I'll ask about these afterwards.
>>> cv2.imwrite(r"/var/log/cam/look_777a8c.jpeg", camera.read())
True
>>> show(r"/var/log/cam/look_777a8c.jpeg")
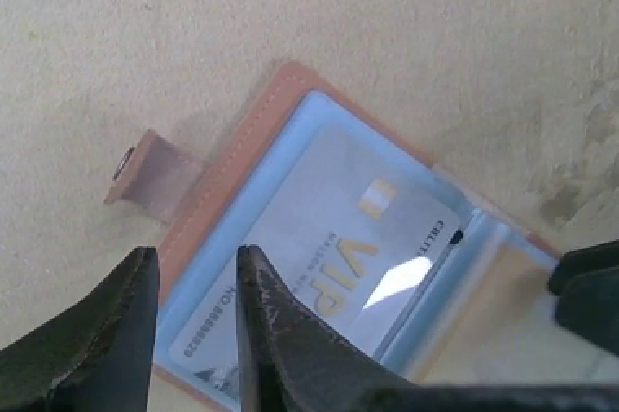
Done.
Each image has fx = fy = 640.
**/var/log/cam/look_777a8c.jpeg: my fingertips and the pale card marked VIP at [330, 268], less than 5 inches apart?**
yes

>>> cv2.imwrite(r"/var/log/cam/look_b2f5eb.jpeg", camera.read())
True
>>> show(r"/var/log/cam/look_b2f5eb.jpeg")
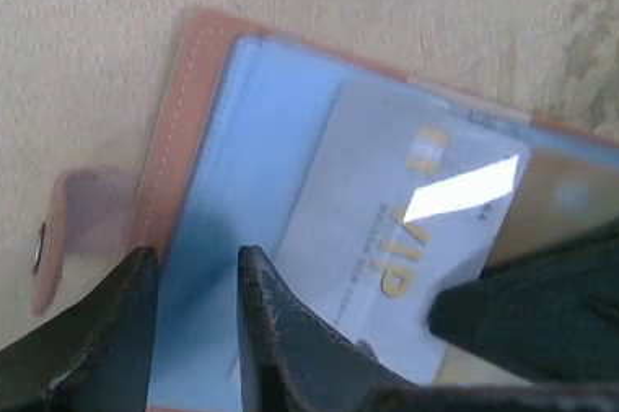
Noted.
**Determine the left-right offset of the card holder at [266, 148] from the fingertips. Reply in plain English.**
0.7 inches to the right, approximately.

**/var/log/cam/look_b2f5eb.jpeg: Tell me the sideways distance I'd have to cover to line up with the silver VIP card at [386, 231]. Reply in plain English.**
Just about 1.9 inches to the right.

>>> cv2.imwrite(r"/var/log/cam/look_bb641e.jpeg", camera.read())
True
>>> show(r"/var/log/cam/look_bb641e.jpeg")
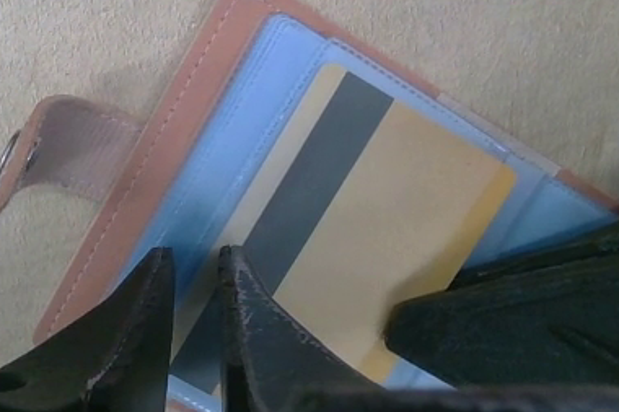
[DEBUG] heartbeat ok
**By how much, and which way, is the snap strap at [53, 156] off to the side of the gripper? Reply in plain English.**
From here, 1.3 inches to the left.

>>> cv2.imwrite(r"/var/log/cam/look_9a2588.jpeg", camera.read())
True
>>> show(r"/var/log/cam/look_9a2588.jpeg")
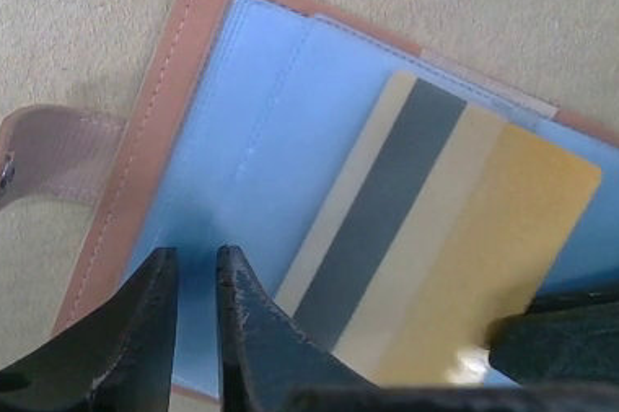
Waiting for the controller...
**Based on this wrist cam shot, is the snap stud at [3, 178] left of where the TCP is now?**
yes

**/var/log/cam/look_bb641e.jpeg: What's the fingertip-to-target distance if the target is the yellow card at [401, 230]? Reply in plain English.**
Close to 1.9 inches.

